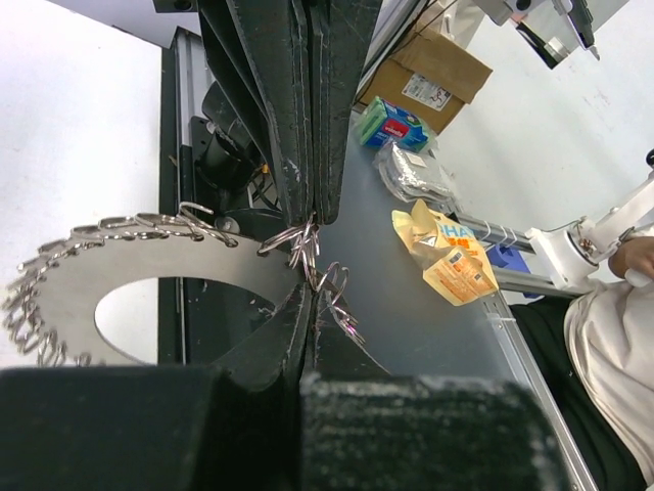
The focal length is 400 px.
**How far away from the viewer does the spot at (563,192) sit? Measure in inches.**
about 79.9 in

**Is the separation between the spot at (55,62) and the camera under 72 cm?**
yes

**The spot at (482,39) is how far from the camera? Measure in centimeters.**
about 250.8 cm

